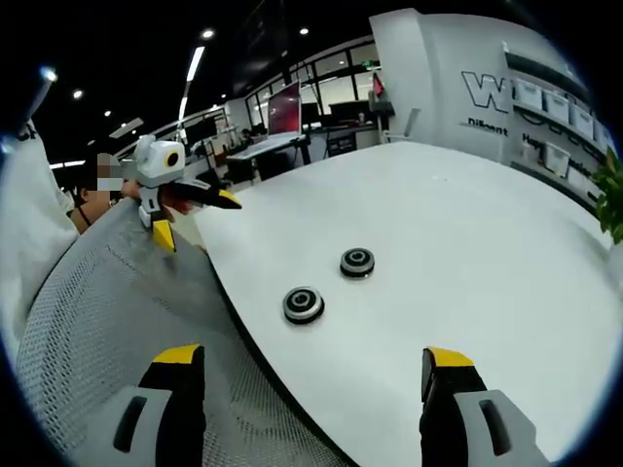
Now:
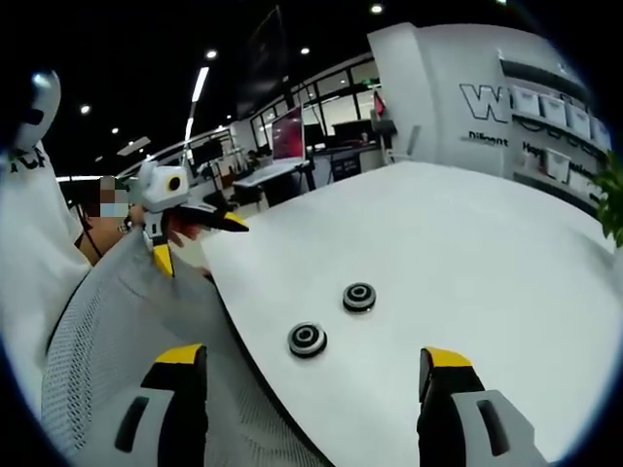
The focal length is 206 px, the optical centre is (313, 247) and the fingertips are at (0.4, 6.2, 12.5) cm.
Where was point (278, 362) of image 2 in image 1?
[273, 329]
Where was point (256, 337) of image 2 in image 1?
[249, 302]
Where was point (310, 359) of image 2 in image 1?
[306, 325]
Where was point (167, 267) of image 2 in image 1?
[169, 240]
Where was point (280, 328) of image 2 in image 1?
[275, 293]
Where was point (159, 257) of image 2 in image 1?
[160, 232]
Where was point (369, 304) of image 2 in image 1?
[367, 269]
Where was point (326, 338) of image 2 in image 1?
[323, 303]
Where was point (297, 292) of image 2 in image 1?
[292, 258]
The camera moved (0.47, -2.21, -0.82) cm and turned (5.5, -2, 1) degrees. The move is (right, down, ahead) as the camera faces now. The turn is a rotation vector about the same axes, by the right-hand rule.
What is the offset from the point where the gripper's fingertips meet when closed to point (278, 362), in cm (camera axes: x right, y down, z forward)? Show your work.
Match in image 1: (273, 329)
Lens distortion: too large to triangulate
Depth by eye: about 20.9 cm
Right of the camera: about -4.0 cm
Down from the camera: about 13.3 cm
From the fingertips = (right, down, depth) - fingertips = (-4.0, 13.3, 20.9) - (0.4, 6.2, 12.5) = (-4.4, 7.1, 8.4) cm
Between the fingers? no
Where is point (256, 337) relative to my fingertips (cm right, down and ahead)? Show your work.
Match in image 1: (249, 302)
Lens distortion: too large to triangulate
Depth by eye: about 24.7 cm
Right of the camera: about -7.6 cm
Down from the camera: about 11.9 cm
From the fingertips = (right, down, depth) - fingertips = (-7.6, 11.9, 24.7) - (0.4, 6.2, 12.5) = (-8.0, 5.7, 12.2) cm
Between the fingers? no
